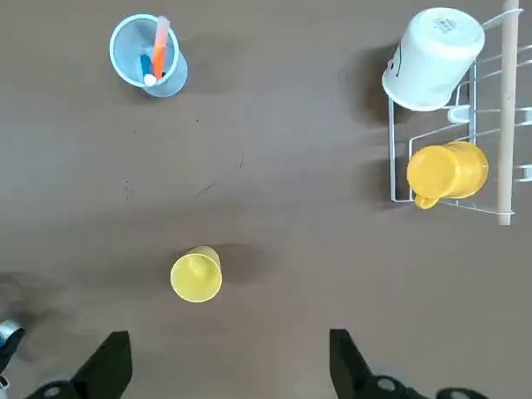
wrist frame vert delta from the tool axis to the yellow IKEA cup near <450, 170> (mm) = 75 up
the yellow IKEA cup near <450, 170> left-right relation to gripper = right
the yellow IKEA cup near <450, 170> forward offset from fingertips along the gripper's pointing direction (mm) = 254
